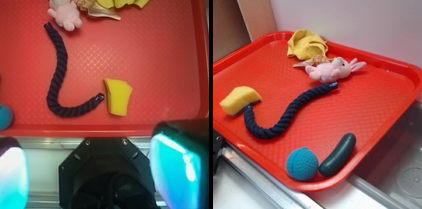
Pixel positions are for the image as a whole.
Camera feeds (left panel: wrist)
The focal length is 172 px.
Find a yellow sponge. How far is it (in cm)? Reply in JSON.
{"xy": [118, 97], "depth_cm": 27.8}
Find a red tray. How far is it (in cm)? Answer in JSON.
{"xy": [156, 48], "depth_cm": 29.9}
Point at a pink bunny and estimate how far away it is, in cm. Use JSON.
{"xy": [63, 9], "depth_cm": 27.0}
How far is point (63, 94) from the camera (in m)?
0.287
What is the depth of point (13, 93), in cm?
28.6
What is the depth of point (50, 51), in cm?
29.3
